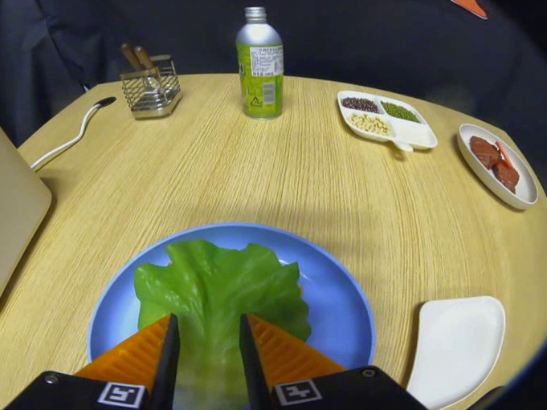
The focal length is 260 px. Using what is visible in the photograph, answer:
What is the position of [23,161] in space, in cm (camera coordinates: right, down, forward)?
(-25.8, -5.9, 18.2)

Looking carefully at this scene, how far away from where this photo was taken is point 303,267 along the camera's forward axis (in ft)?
0.672

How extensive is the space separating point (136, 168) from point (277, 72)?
24.9cm

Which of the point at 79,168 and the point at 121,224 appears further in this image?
the point at 79,168

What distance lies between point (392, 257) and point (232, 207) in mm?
173

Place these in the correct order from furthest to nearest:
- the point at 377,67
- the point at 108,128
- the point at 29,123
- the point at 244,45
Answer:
the point at 29,123 → the point at 377,67 → the point at 108,128 → the point at 244,45

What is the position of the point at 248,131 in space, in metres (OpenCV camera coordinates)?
(-0.032, -0.121, 0.368)

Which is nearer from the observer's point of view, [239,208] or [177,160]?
[239,208]

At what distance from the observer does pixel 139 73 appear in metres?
0.312

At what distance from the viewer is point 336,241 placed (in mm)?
247

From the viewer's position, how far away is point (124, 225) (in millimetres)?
248

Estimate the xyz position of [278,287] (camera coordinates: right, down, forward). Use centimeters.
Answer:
(0.6, 6.7, 17.9)

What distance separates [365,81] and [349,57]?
77mm

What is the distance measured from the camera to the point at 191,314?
157 mm

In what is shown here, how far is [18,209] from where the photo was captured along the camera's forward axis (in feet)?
0.592

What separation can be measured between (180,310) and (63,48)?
101.1cm

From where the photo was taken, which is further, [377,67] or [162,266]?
[377,67]

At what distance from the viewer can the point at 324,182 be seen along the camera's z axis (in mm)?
301

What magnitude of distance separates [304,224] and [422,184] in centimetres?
18.3

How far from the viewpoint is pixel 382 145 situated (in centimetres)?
35.7

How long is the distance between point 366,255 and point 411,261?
0.170 feet

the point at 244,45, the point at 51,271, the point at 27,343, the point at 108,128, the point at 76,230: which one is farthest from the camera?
the point at 108,128

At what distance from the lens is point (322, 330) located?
0.573ft
